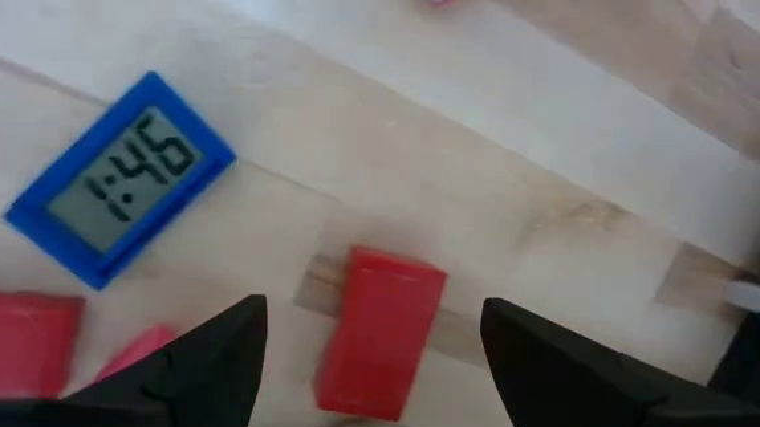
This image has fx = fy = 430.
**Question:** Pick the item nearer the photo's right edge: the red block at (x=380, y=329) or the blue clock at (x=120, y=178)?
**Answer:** the red block

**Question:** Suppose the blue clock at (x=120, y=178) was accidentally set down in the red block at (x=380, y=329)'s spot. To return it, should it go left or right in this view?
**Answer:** left

